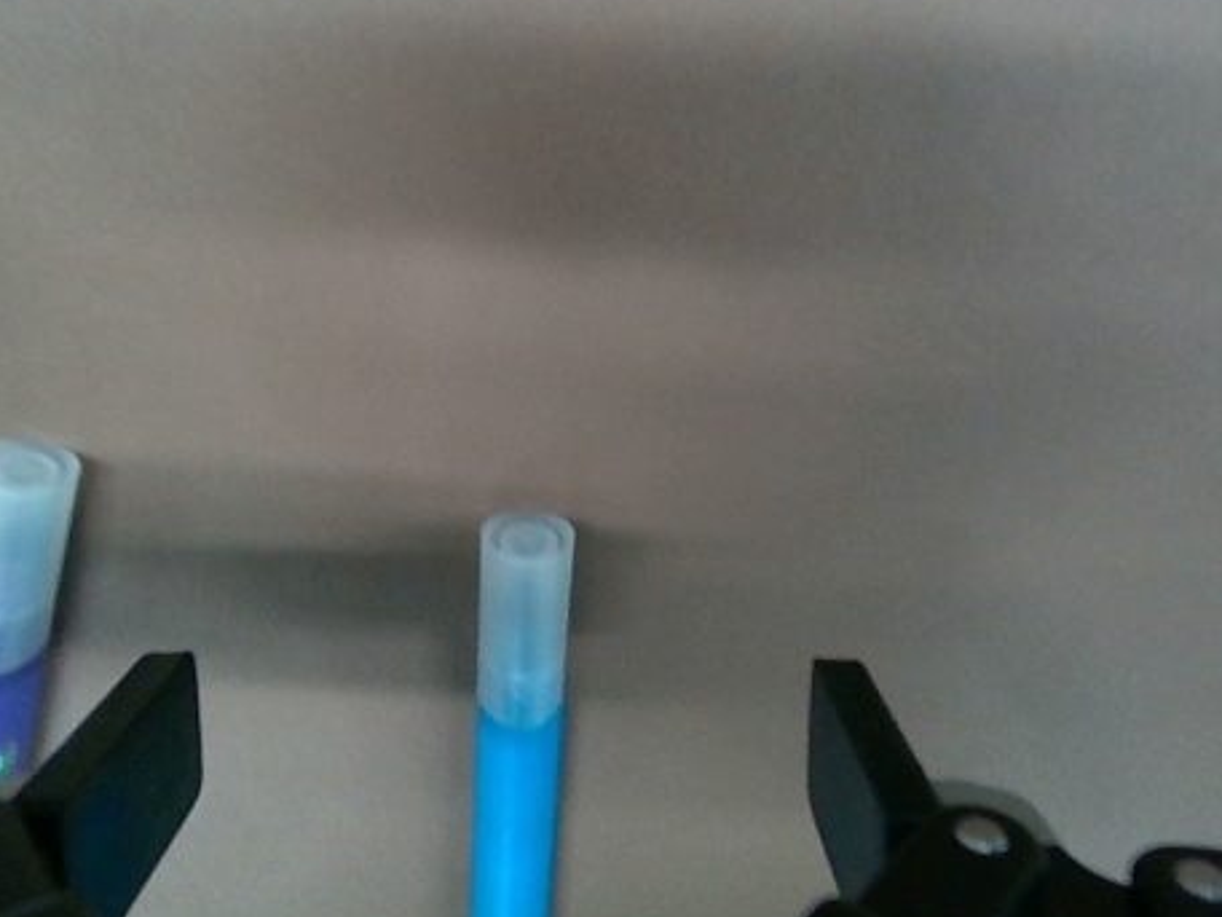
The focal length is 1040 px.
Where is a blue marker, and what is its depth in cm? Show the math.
Position in the image: (521, 749)
Edges: (476, 729), (564, 732)
Apparent size = sqrt((564 - 476)^2 + (732 - 729)^2) = 88 px
Physical size ≈ 1.6 cm
Distance = focal length * physical size / apparent size = 1040 * 1.6 / 88 = 18.9 cm
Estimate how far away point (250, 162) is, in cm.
14.9
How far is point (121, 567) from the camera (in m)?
0.17
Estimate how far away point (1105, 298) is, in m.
0.17
